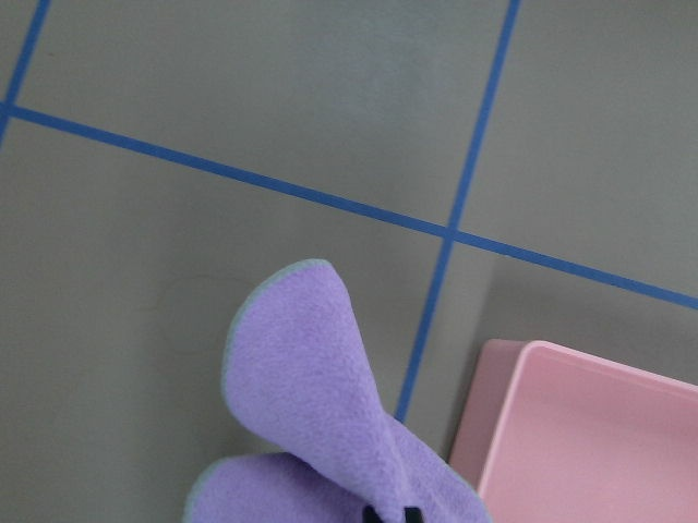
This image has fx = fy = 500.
measured depth of pixel 637,338: 458 mm
depth at pixel 450,167: 450 mm
pixel 584,385 camera distance: 451 mm
estimated depth of pixel 230,251: 435 mm
line length pixel 450,167 to pixel 230,251: 208 mm
pixel 477,111 depth estimate: 453 mm
